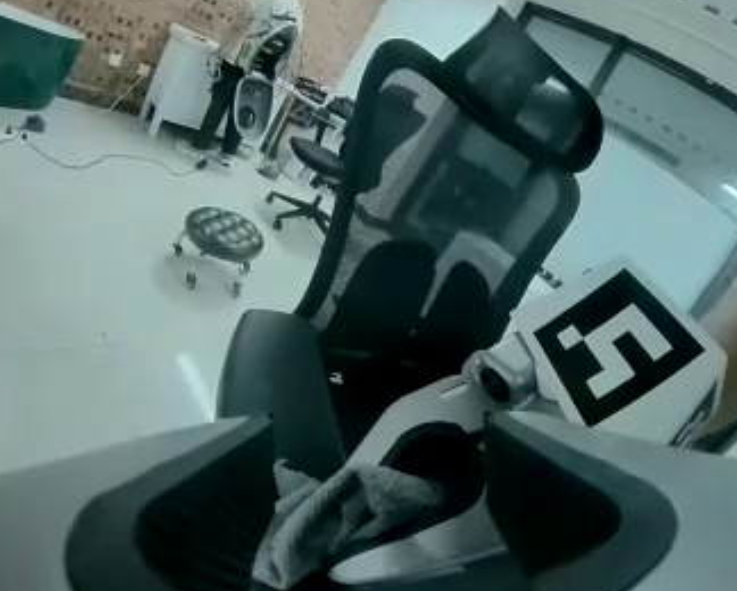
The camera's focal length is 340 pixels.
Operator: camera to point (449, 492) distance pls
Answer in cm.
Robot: 15.7 cm
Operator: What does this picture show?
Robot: A gripper holds a cloth in front of a black mesh office chair in a bright room, with a white device bearing a black and white square marker beside it.
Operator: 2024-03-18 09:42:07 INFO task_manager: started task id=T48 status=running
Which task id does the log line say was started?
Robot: The log line says task T48 was started.
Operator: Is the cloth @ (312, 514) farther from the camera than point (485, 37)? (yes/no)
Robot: no
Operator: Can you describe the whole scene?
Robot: The view is tilted and looks into a room with a pale floor, where a black mesh office chair with a headrest takes up the middle. Gripper jaws are at the bottom edge around a piece of cloth, and a white device with a black and white marker is on the right. In the background there are a round stool on wheels, another chair, a person standing and a patterned brown wall.
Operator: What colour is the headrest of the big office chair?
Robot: Black
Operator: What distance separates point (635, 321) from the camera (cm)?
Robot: 11.9 cm
